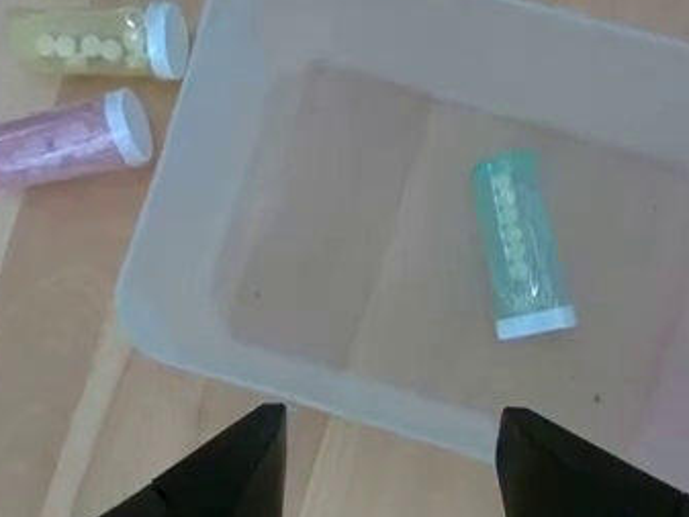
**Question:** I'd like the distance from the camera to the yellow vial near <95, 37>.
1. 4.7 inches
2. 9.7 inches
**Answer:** 2. 9.7 inches

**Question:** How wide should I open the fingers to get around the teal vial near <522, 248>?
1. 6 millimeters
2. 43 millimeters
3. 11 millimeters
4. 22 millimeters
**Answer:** 4. 22 millimeters

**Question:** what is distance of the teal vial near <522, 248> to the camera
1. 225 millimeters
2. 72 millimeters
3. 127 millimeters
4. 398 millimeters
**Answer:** 1. 225 millimeters

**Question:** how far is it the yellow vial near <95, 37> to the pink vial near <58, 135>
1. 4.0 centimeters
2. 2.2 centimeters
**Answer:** 1. 4.0 centimeters

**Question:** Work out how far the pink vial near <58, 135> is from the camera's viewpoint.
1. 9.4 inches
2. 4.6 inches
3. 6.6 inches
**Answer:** 1. 9.4 inches

